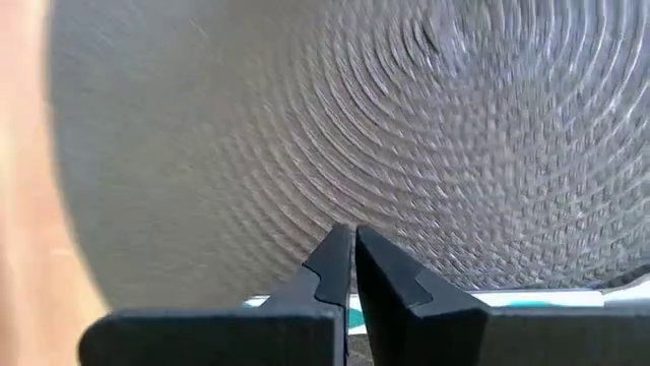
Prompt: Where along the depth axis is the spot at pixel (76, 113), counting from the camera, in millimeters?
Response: roughly 157 mm

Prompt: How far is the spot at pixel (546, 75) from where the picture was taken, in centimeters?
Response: roughly 11.3 cm

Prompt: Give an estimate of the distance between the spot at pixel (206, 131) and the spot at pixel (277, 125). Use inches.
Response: roughly 1.3 in

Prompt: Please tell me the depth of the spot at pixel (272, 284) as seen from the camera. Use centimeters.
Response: roughly 13.3 cm

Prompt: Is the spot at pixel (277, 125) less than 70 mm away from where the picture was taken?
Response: no

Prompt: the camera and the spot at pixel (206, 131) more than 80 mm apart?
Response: yes

